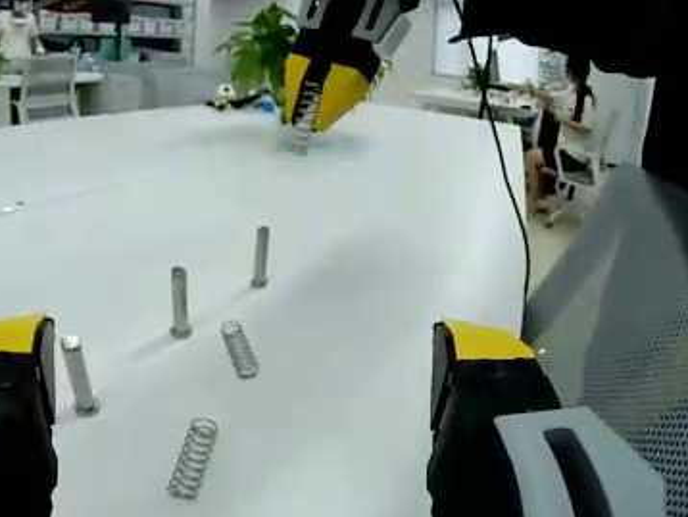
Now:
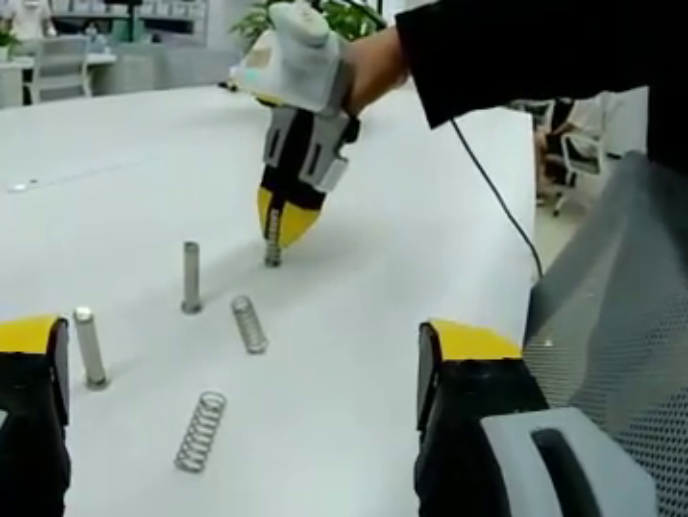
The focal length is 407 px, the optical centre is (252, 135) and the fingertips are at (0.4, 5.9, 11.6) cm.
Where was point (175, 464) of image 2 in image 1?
[168, 491]
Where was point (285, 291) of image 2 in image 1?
[275, 314]
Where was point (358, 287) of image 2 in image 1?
[351, 306]
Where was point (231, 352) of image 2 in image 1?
[222, 377]
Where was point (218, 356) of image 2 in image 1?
[209, 382]
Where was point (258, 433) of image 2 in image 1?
[252, 459]
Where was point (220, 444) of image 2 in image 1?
[213, 470]
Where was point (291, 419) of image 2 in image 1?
[284, 444]
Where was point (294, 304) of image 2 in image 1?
[286, 327]
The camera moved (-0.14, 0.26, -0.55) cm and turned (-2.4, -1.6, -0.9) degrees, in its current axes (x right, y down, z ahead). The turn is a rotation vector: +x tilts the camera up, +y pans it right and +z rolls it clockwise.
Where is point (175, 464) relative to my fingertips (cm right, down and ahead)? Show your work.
In image 1: (168, 491)
Lens distortion: too large to triangulate
Estimated depth ≈ 15.7 cm
Right of the camera ≈ -4.0 cm
Down from the camera ≈ 17.1 cm
Offset = (right, down, depth) - fingertips = (-4.0, 17.1, 15.7) - (0.4, 5.9, 11.6) = (-4.4, 11.2, 4.1) cm
Would the fingertips close on that exact spot? no
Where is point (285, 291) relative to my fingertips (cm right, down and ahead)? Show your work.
In image 1: (275, 314)
Lens distortion: small
With the camera's turn undone = (275, 314) rotated by (2.4, 1.6, 0.9) degrees = (283, 295)
Shift in y = 295 - 291 = 4 px, too small to triangulate
Estimated depth ≈ 32.7 cm
Right of the camera ≈ 2.8 cm
Down from the camera ≈ 13.2 cm
Offset = (right, down, depth) - fingertips = (2.8, 13.2, 32.7) - (0.4, 5.9, 11.6) = (2.4, 7.3, 21.1) cm
Would the fingertips close on that exact spot? no
